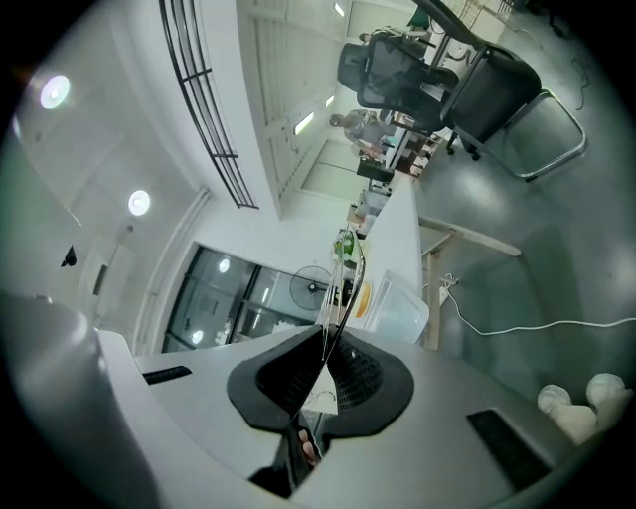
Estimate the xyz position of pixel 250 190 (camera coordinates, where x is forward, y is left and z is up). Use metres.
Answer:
(2.979, 1.660, 1.408)

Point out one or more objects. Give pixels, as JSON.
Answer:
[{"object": "rack wires", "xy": [340, 289]}]

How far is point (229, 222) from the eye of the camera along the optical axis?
343.9 centimetres

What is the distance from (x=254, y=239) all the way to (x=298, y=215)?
1.211m

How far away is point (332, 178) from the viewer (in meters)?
4.357

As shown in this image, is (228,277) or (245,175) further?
(228,277)

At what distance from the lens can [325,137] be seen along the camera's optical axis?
4.976 meters

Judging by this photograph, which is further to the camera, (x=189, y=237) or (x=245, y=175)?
(x=189, y=237)

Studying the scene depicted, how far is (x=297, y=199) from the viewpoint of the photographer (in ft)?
12.613

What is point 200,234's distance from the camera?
10.657 feet

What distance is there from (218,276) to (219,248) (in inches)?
28.28

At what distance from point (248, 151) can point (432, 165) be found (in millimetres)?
2562

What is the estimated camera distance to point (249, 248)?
3257mm

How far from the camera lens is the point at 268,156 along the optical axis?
224.1 centimetres

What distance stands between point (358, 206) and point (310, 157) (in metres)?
2.664

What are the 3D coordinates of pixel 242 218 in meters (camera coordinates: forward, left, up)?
(3.506, 2.123, 0.916)

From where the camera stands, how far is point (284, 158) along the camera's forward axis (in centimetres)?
317.8
